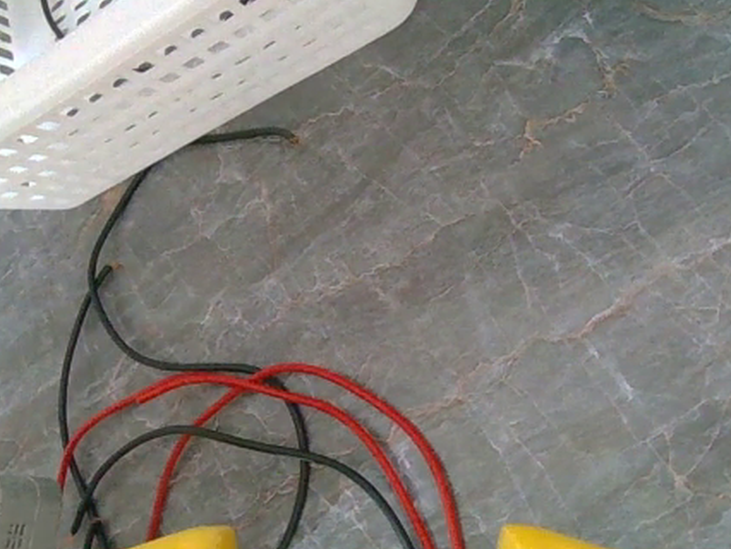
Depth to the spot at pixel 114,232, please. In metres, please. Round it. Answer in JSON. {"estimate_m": 0.31}
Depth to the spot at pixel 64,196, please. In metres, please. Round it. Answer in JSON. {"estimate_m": 0.29}
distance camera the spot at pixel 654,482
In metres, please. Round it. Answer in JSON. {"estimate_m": 0.19}
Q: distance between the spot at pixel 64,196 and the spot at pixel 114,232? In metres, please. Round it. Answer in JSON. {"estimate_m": 0.03}
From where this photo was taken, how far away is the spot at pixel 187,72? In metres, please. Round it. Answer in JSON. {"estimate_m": 0.22}
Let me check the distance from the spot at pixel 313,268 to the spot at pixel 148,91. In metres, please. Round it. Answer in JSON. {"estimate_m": 0.09}
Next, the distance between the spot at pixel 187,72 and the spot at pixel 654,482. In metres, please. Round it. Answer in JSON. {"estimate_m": 0.20}
